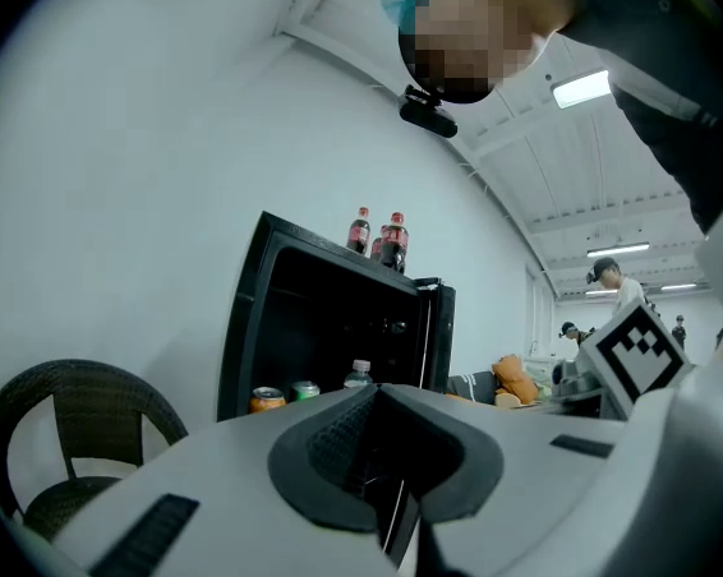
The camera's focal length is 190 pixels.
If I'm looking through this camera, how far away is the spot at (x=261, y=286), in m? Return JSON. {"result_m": 0.211}
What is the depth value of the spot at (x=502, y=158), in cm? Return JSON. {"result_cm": 152.2}
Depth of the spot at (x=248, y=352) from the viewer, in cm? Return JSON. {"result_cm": 19.6}
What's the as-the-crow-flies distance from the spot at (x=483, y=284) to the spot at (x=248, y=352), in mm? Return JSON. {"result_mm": 1950}
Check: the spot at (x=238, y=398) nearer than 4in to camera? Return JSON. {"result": false}
